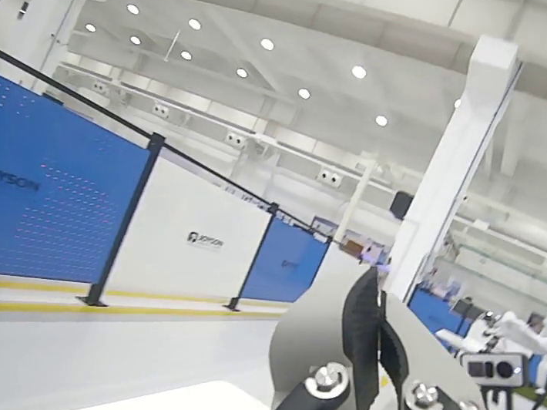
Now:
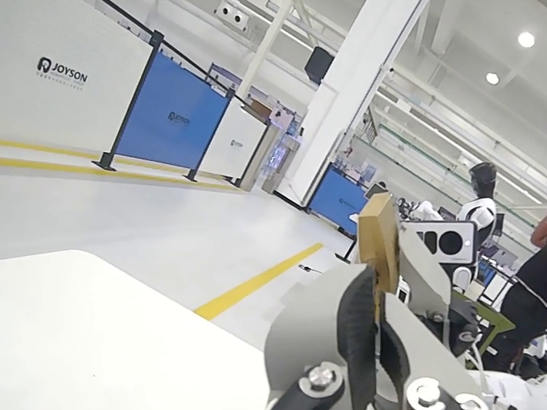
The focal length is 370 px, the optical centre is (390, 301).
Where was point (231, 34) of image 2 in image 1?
[329, 192]
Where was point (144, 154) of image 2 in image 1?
[263, 295]
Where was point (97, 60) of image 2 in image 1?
[229, 228]
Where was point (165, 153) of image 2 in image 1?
[278, 293]
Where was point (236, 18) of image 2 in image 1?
[333, 179]
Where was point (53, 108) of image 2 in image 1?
[198, 266]
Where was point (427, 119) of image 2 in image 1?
[506, 232]
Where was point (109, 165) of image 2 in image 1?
[235, 307]
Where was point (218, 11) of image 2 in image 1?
[318, 176]
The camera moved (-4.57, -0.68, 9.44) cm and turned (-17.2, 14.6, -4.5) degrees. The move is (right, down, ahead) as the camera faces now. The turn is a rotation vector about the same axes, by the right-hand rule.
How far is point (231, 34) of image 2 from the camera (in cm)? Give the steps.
In image 1: (329, 192)
Lens distortion: too large to triangulate
Depth ≈ 520.3 cm
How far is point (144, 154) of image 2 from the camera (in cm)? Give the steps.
In image 1: (263, 295)
Lens distortion: too large to triangulate
Depth ≈ 327.5 cm
